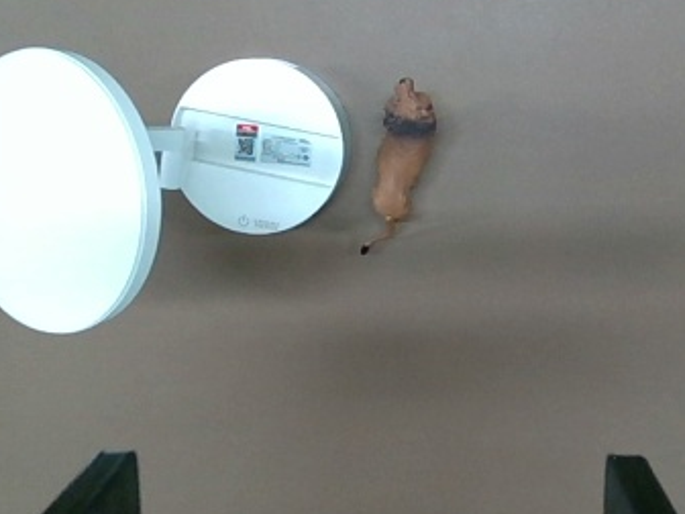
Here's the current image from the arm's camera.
- the point at (604, 196) vs the point at (139, 368) nearer camera: point at (604, 196)
- the point at (153, 394) → the point at (139, 368) length (inches): 0.9
- depth at the point at (186, 182) (inches): 21.1
